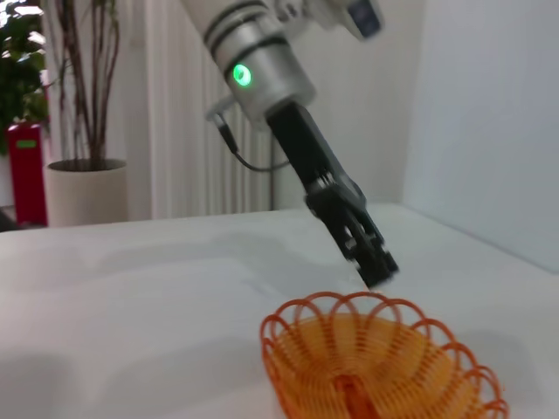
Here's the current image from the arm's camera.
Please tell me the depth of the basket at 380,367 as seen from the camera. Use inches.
13.8 inches
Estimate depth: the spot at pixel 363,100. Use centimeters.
121.9 centimeters
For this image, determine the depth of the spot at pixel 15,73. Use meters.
2.325 meters
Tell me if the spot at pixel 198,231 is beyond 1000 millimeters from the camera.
nope
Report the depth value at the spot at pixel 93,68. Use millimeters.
1918 millimeters
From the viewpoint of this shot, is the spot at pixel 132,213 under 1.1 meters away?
nope
